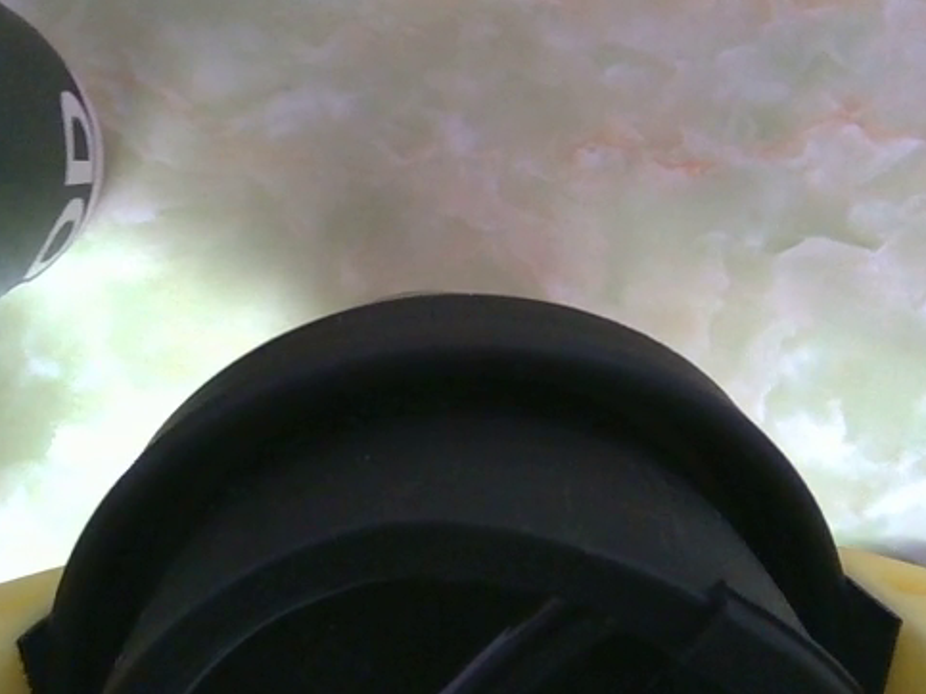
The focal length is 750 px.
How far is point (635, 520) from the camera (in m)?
0.06
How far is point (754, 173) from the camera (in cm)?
18.4
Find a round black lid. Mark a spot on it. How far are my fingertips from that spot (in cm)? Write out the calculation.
Where the fingertips would meet: pixel (458, 592), depth ≈ 9.3 cm
Round black lid: pixel (439, 530), depth ≈ 5.9 cm
Ahead = object depth - fingertip depth = 5.9 - 9.3 = -3.4 cm
Right of the fingertips ≈ -0.2 cm
Down from the fingertips ≈ -1.8 cm
Distance = √(ahead² + right² + down²) = √((-3.4)² + (-0.2)² + (-1.8)²) = 3.9 cm
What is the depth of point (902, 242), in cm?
19.0
